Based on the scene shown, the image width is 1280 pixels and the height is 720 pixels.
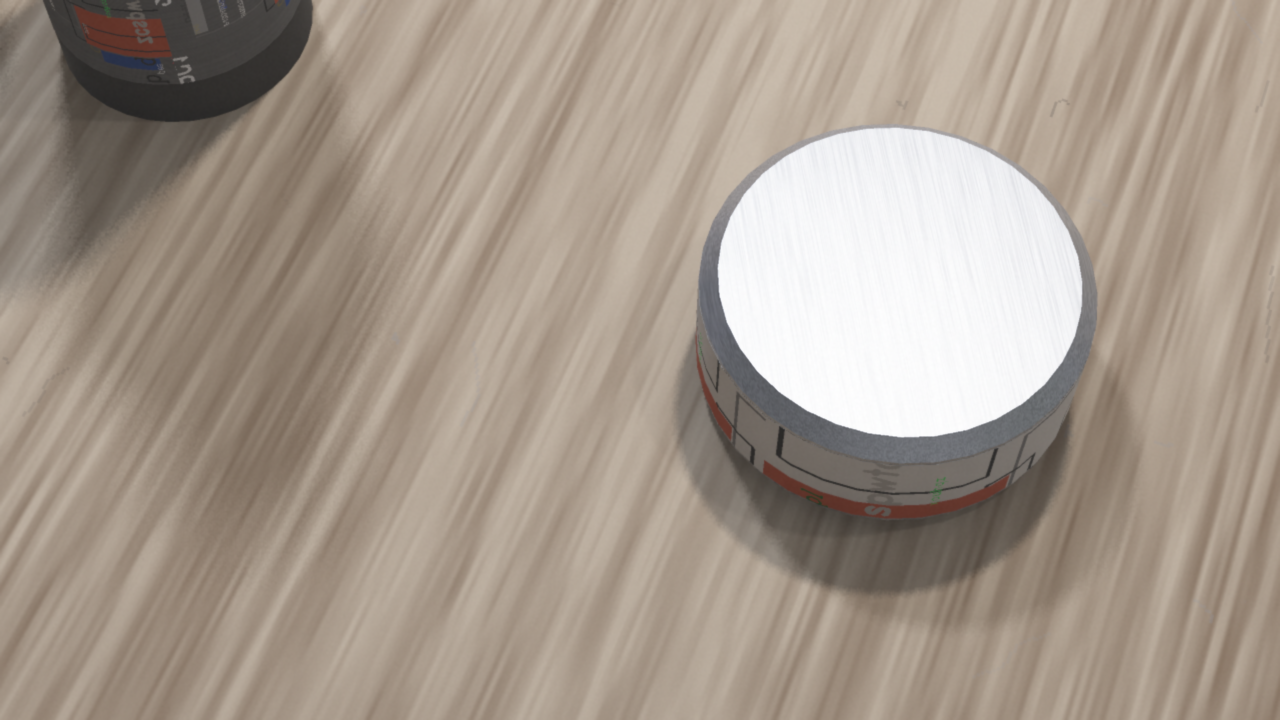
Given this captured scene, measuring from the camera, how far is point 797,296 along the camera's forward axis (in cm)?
44.4

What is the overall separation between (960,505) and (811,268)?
0.197ft

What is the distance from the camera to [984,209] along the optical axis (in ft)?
1.494

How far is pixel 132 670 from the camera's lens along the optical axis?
1.444 ft

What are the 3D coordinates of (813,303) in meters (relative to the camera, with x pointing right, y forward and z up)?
(0.036, 0.444, 0.012)

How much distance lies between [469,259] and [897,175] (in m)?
0.102

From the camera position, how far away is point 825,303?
444mm

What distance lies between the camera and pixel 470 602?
0.448 m

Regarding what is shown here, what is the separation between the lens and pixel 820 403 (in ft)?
1.416

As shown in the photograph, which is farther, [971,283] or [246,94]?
[246,94]

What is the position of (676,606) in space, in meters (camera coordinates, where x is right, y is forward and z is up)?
(0.008, 0.447, -0.052)

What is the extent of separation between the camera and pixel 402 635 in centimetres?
44.4

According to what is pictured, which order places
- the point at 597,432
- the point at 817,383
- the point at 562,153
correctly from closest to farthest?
the point at 817,383
the point at 597,432
the point at 562,153

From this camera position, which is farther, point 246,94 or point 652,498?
point 246,94

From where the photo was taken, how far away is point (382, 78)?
20.32 inches

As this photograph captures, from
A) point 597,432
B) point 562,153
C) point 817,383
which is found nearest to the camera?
point 817,383

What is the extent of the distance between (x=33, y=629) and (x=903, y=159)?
212 mm

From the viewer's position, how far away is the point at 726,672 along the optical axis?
440mm

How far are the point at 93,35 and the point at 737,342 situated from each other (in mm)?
169

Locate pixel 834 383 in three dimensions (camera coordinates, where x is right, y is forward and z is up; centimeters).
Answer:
(4.0, 43.4, -0.5)

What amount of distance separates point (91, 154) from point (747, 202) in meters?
0.163

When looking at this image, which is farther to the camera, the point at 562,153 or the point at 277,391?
the point at 562,153

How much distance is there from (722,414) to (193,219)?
13.6 cm
